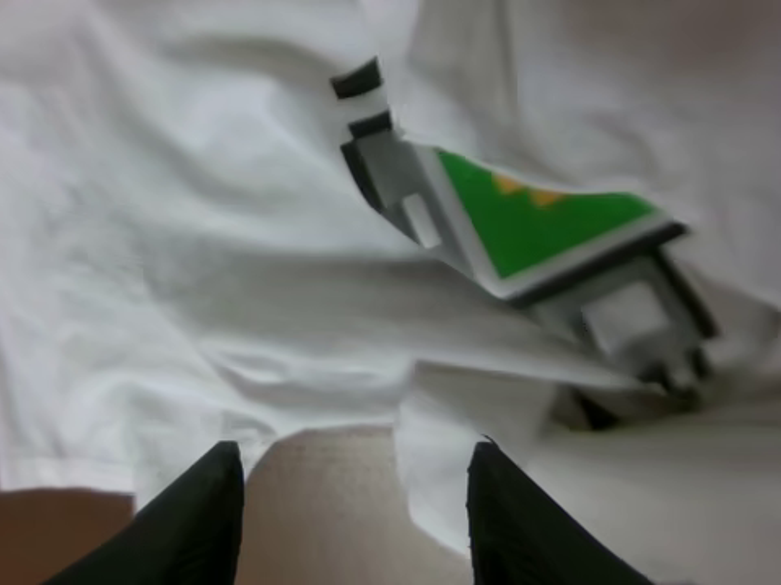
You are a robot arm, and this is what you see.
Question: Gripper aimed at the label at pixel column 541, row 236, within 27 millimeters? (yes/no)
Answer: no

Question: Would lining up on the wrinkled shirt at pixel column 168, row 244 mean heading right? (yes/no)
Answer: no

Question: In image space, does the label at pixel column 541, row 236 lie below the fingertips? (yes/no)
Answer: no

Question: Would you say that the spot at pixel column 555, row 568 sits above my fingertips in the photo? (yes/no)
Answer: no

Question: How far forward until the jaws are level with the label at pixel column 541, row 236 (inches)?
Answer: 3.7 inches

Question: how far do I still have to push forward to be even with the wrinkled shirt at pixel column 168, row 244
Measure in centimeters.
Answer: 13.7 centimeters

